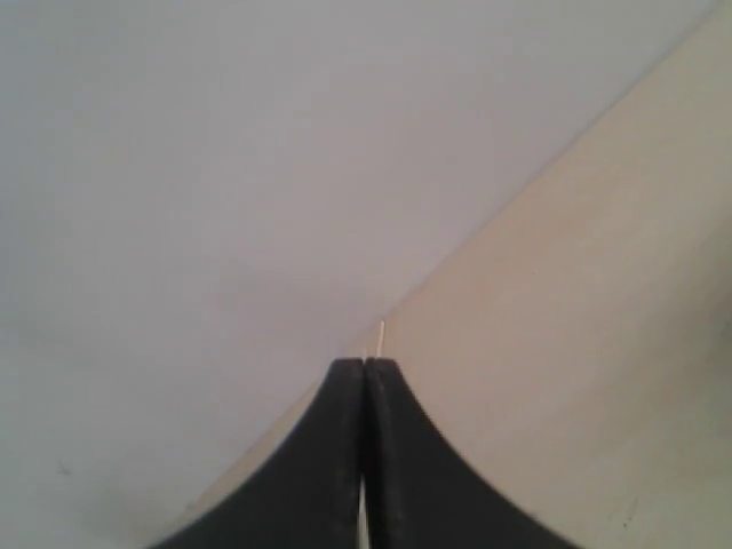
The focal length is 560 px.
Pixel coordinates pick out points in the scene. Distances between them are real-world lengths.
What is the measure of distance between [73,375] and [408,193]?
574 millimetres

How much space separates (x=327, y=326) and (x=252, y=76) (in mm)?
354

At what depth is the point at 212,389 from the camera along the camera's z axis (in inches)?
33.28

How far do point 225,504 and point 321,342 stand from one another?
2.451ft

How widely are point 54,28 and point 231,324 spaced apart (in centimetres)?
40.9

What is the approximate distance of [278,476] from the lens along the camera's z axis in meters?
0.074

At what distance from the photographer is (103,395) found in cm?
87.1

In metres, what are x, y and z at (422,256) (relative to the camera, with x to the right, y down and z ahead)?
(0.078, 0.010, 0.741)

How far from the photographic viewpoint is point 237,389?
845mm

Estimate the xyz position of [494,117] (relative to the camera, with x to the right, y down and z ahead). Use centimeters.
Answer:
(14.7, -14.8, 63.6)

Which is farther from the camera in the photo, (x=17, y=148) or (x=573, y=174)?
(x=17, y=148)

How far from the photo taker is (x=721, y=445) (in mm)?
286

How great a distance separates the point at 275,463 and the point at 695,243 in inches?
15.42

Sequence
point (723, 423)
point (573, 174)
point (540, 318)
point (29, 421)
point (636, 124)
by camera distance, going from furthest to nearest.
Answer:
point (29, 421)
point (573, 174)
point (636, 124)
point (540, 318)
point (723, 423)

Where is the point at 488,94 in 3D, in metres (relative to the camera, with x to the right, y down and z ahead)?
(0.138, -0.170, 0.623)

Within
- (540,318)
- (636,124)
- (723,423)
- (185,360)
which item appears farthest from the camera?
(185,360)

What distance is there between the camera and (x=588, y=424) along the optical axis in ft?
1.205

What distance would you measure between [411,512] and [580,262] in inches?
18.08

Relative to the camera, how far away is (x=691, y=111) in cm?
48.8

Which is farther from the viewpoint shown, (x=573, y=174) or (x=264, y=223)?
(x=264, y=223)

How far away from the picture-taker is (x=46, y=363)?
83.5 centimetres

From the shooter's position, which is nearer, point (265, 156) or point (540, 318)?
point (540, 318)

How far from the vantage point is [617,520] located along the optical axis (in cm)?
30.9
